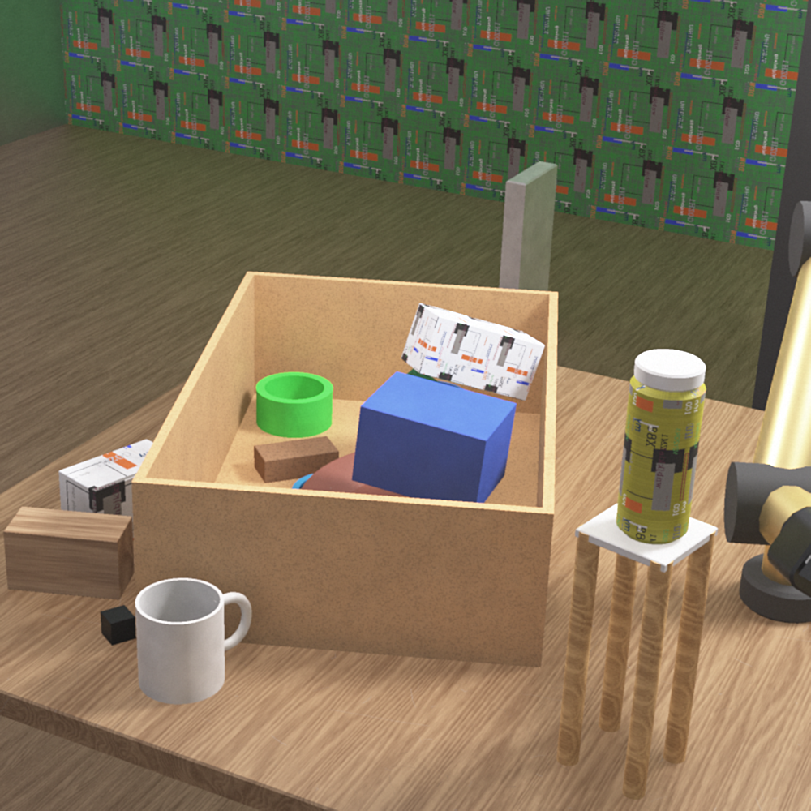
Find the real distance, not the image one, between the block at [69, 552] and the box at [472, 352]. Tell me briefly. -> roughly 1.7 ft
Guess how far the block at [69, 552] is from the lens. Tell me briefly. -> Close to 5.3 ft.
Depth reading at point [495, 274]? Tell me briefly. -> Approximately 15.1 ft.
